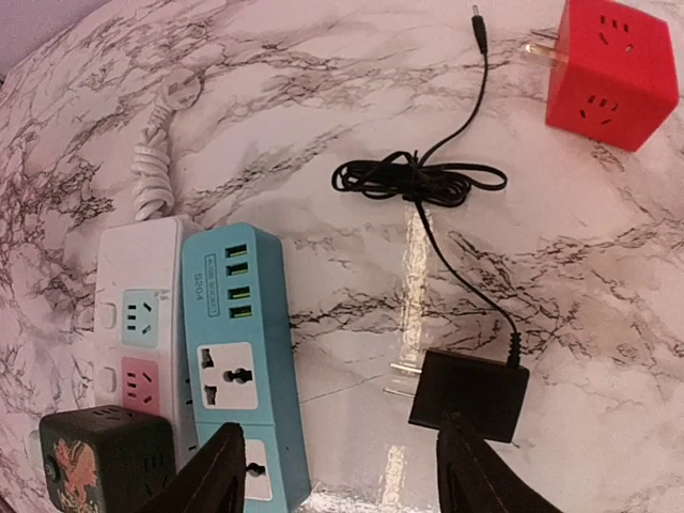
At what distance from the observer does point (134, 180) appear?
264 millimetres

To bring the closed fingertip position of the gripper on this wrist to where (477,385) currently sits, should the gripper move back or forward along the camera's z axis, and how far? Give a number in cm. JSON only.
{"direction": "forward", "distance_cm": 5.1}

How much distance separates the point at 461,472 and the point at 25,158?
544mm

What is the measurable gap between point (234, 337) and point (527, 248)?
0.507 ft

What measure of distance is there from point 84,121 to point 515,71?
1.297 feet

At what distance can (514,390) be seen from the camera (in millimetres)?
139

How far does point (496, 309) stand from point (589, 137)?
0.114 m

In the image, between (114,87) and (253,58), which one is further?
(114,87)

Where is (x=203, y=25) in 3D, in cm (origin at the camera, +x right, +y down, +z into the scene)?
(-11.9, -21.1, 28.1)

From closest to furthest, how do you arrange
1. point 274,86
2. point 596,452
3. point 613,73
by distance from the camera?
1. point 613,73
2. point 596,452
3. point 274,86

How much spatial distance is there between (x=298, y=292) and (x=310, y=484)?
0.364 ft

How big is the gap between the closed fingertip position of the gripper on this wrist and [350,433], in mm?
97

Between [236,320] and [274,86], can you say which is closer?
[236,320]

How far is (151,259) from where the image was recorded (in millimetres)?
203

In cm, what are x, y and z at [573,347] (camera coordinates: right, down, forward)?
(12.0, 4.7, 15.5)

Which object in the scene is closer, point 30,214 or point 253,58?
point 253,58

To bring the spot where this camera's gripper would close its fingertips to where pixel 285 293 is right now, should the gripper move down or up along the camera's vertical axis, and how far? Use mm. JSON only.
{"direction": "up", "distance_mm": 30}

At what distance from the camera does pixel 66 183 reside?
30.0 cm

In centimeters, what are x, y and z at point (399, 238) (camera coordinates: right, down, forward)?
(3.5, -0.8, 19.2)

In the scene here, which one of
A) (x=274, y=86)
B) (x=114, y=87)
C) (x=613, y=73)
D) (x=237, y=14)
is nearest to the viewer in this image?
(x=613, y=73)

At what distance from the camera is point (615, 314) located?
0.493 feet

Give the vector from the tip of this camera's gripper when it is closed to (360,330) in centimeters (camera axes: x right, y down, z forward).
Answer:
(1.3, -1.2, 9.6)

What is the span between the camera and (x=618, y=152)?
162 mm

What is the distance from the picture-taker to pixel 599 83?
125 mm

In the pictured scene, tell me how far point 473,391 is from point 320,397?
8.3 cm

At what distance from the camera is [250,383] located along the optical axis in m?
0.169

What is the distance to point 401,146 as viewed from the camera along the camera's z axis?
0.202m
